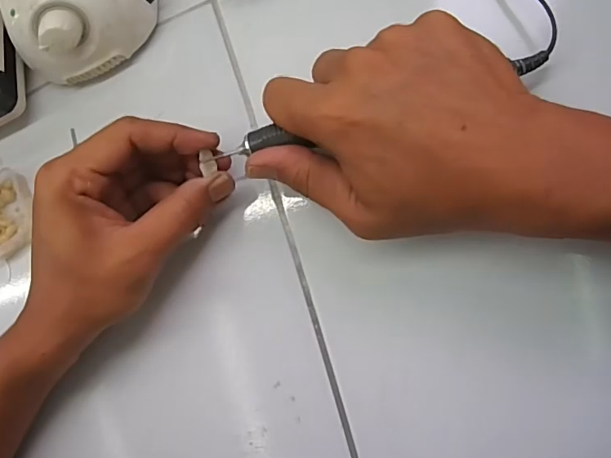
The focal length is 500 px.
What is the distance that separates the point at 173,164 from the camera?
0.899ft

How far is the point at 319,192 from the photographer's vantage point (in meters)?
0.243

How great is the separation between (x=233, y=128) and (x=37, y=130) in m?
0.160

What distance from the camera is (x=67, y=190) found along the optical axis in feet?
0.750

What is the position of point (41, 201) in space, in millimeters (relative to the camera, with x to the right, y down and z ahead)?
(-133, -12, 229)

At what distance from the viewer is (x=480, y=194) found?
204mm

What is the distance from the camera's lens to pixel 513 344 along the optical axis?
0.252m

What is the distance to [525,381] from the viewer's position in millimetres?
249

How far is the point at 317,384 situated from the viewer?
0.275m

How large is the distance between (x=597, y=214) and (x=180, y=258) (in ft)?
0.740

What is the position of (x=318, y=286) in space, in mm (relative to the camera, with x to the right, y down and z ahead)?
(8, 32, 279)

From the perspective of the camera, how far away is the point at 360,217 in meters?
0.235

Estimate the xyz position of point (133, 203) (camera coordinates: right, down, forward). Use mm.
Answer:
(-101, -14, 282)

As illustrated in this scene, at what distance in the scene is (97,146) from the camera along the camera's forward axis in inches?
9.20
